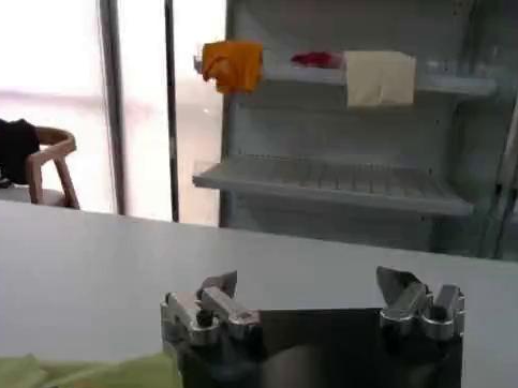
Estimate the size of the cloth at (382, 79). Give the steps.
Real span ≈ 19.3 cm
Edges: (346, 79), (414, 79)
Span in pixels = 414 − 346 = 68 px
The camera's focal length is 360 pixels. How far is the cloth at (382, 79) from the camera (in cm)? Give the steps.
Depth = focal length × real span / span in pixels = 360 × 19.3 / 68 = 102.2 cm
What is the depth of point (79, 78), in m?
1.82
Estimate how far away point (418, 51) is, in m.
1.34
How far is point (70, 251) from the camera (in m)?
0.51
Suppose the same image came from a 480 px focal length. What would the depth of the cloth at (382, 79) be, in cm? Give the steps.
Depth = focal length × real span / span in pixels = 480 × 19.3 / 68 = 136.2 cm
